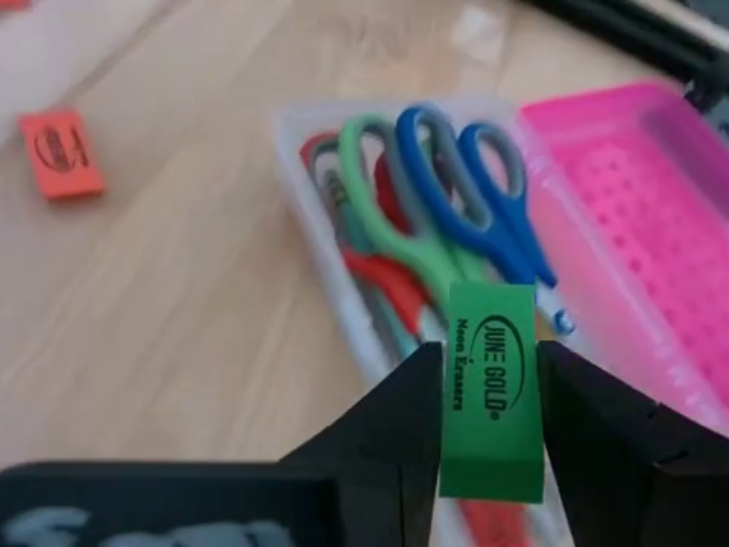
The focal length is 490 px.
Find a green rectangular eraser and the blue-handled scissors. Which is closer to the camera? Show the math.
Green rectangular eraser: at (489, 391), depth ≈ 9.8 cm
Blue-handled scissors: at (468, 175), depth ≈ 21.7 cm
Comparison: 9.8 < 21.7
Answer: green rectangular eraser
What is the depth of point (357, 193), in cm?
19.6
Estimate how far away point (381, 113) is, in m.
0.219
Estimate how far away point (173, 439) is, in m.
0.160
